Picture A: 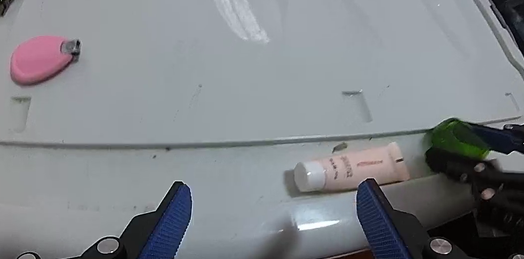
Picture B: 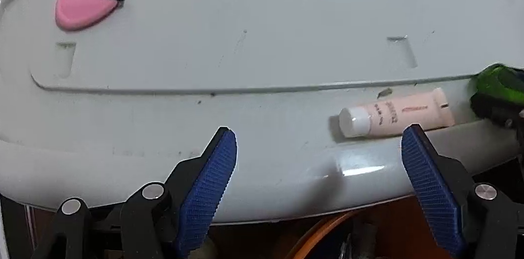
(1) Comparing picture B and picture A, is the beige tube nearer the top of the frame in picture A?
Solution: no
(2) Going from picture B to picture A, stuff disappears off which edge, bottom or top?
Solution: bottom
